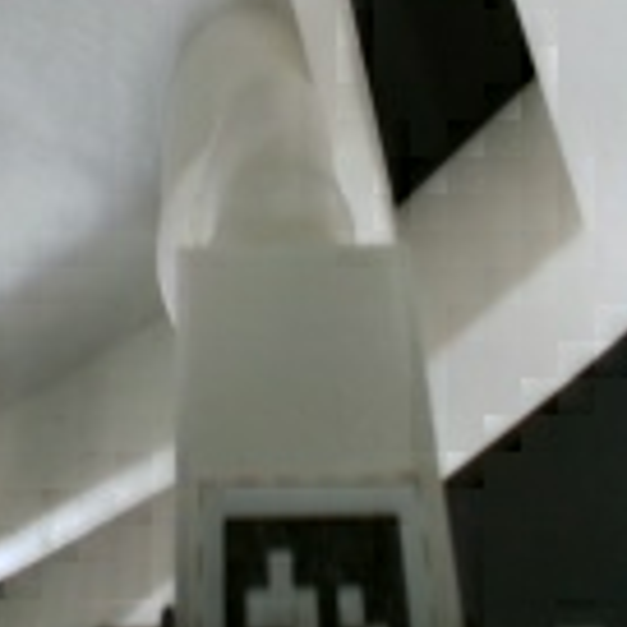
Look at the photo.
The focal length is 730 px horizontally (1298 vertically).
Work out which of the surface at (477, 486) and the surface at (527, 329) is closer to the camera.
The surface at (527, 329).
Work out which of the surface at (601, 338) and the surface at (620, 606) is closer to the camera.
The surface at (601, 338).
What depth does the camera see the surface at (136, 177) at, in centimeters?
15.6 cm.
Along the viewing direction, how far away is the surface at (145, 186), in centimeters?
15.8 cm.
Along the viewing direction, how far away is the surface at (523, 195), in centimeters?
15.0 cm.
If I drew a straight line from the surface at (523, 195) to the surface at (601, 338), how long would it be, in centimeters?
2.2 cm.
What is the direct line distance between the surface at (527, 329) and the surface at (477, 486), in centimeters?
6.8 cm.
